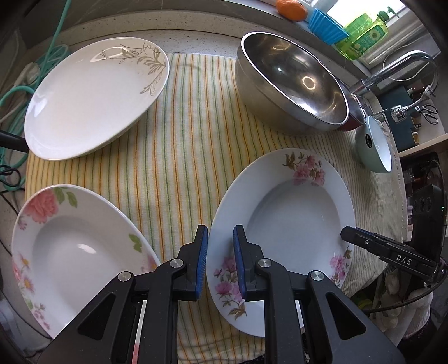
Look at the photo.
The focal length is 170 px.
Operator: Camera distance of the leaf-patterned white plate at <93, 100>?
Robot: about 13.5 cm
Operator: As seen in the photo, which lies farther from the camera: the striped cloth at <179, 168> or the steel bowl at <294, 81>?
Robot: the steel bowl
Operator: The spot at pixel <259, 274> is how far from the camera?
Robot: about 7.2 cm
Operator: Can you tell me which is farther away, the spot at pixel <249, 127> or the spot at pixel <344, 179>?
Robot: the spot at pixel <344, 179>
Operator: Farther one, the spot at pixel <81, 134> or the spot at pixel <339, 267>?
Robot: the spot at pixel <339, 267>
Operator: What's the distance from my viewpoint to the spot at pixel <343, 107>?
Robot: about 15.5 cm
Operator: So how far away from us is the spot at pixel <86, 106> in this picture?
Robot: about 13.1 cm
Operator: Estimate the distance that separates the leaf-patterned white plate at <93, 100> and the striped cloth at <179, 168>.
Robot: about 13.3 cm
